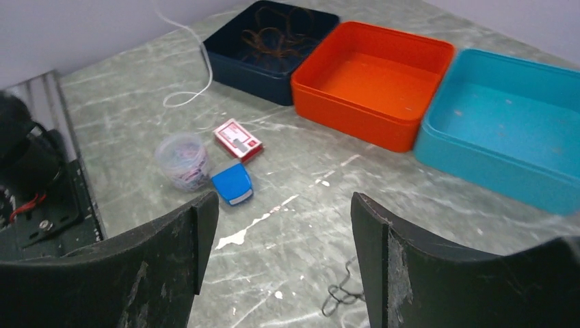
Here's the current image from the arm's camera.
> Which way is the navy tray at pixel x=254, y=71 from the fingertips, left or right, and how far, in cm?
Maybe 5.6 cm to the left.
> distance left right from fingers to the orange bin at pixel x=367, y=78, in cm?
12.3 cm to the right to line up with the orange bin.
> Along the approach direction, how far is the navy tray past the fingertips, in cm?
30.5 cm along the approach axis.
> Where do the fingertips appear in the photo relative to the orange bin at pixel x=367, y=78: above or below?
The fingertips appear below the orange bin at pixel x=367, y=78 in the photo.
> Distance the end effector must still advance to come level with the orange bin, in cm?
Approx. 33.7 cm.
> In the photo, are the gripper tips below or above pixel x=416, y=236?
In the photo, the gripper tips are above pixel x=416, y=236.
